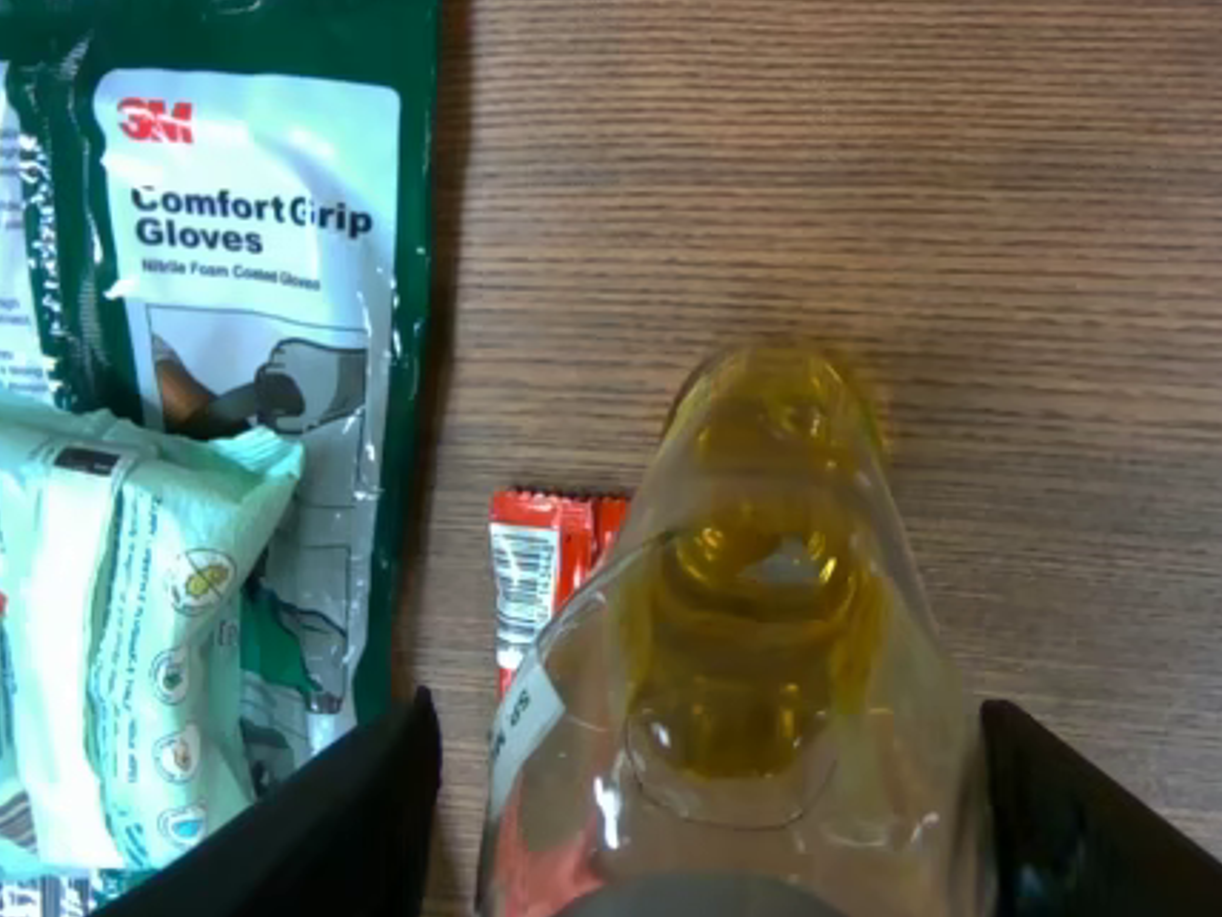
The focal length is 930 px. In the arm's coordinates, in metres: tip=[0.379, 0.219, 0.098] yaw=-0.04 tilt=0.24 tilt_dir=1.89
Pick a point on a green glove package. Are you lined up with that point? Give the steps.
Green glove package: at (124, 64)
Where the gripper would land: (700, 743)
Gap right in the image ≈ -0.123 m
Gap up in the image ≈ 0.081 m
Image right, in the arm's axes = (cos(yaw), sin(yaw)) = (cos(-0.04), sin(-0.04)) = (0.999, -0.040)
Image up, in the arm's axes = (-sin(yaw), cos(yaw)) = (0.040, 0.999)
Move = gap right × image right + gap up × image up = -0.123 × (0.999, -0.040) + 0.081 × (0.040, 0.999) = (-0.120, 0.086) m
Target = tip + move = (0.379, 0.219) + (-0.120, 0.086) = (0.259, 0.305) m
Length of the move = √((-0.120)² + 0.086²) = 0.148 m
Lined up (within 0.02 m)? 0.148 ≥ 0.02, so no
